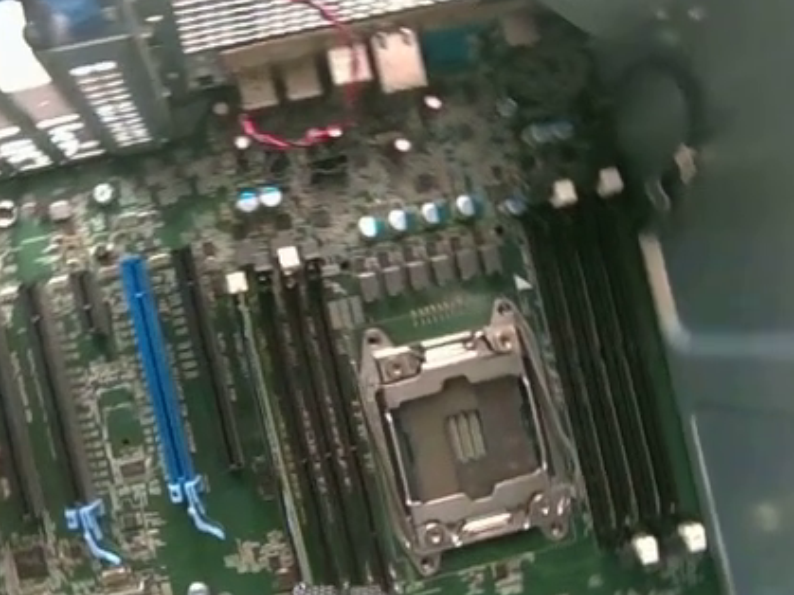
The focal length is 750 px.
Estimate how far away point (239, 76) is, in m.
0.294
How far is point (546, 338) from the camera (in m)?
0.316
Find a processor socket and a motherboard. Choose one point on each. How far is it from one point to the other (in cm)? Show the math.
Processor socket: at (453, 414), depth ~ 30.9 cm
Motherboard: at (194, 379), depth ~ 30.5 cm
Gap across the image ~ 10.8 cm
Depth gap = 30.9 - 30.5 = 0.4 cm
Straight-line distance = sqrt(gap across the image**2 + depth gap**2) = sqrt(10.8**2 + 0.4**2) = 10.8 cm
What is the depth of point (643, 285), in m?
0.318
